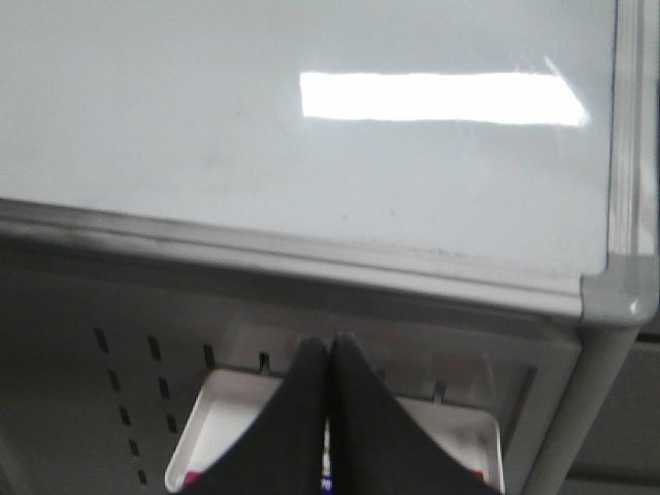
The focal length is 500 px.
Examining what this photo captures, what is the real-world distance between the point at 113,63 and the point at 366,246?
16.3 centimetres

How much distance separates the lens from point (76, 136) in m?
0.257

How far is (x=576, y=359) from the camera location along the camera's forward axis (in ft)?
0.961

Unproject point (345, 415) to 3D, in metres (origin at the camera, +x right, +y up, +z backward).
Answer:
(0.002, -0.029, -0.082)

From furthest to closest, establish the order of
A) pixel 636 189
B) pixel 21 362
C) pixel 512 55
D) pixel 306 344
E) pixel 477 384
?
pixel 21 362
pixel 477 384
pixel 512 55
pixel 636 189
pixel 306 344

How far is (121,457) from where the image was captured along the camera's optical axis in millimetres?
443

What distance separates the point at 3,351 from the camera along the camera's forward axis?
0.380 meters

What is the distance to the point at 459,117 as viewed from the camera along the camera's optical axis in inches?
9.56

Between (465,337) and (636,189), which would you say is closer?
(636,189)

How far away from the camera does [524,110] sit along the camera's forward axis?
0.790 feet

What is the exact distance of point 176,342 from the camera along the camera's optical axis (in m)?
0.351

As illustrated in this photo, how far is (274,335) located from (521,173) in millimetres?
187

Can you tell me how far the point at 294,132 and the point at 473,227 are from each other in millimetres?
97

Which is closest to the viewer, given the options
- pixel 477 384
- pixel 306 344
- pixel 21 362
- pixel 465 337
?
pixel 306 344

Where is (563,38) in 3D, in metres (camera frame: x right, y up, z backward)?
(0.110, 0.095, -0.245)

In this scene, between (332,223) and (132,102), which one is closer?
(332,223)

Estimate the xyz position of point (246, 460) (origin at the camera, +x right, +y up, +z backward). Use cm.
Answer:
(-1.2, -3.0, -6.8)

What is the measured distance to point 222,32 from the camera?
0.263m

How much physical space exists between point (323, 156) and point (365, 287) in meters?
0.067

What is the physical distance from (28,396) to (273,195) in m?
0.314

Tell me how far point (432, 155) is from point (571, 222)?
69 millimetres

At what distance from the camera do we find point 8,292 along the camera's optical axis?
334 millimetres

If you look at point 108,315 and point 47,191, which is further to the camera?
point 108,315
